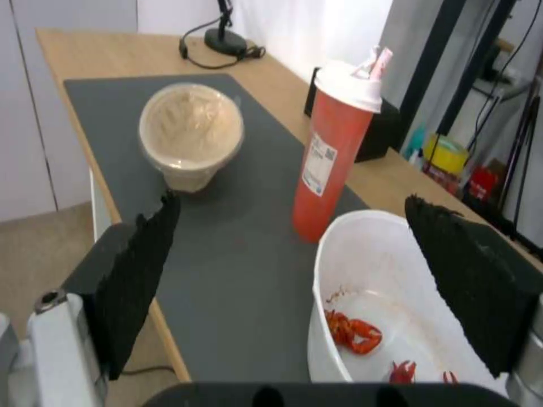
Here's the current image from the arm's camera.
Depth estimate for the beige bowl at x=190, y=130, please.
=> approximately 48.9 cm
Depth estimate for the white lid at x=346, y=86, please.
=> approximately 31.9 cm
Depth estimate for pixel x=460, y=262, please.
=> approximately 9.1 cm
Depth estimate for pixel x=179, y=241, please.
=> approximately 36.5 cm
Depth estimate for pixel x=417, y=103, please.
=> approximately 82.4 cm
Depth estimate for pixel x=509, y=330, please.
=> approximately 7.6 cm
